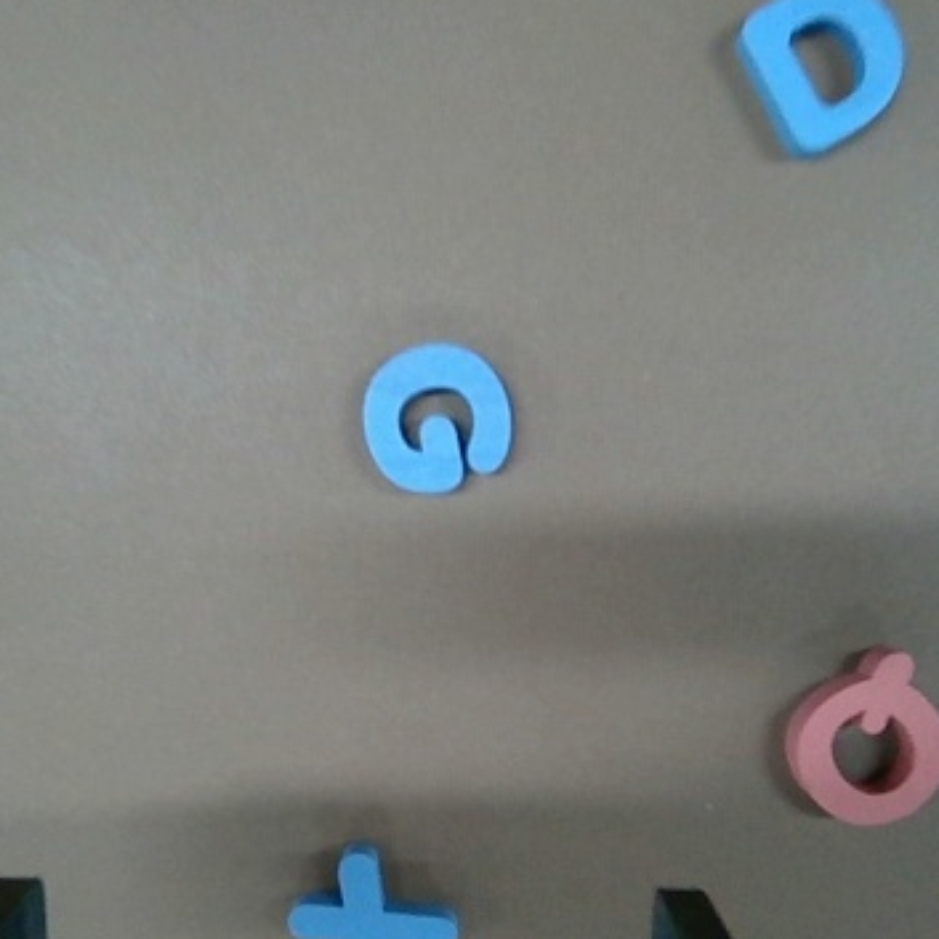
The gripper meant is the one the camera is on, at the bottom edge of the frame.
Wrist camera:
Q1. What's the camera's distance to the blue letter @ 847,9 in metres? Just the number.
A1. 0.212

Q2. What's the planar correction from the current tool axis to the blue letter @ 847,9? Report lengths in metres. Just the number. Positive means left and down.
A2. [-0.100, -0.169]

